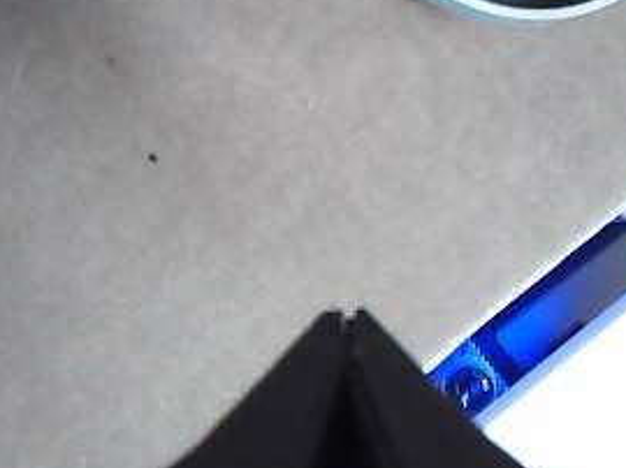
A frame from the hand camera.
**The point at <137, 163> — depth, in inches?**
14.0

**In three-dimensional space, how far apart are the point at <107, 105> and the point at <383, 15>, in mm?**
103

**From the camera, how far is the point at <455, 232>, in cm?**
36.8

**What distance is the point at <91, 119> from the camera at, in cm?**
35.4

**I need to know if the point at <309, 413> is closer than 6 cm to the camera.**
nope

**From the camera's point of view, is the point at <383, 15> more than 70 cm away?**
nope

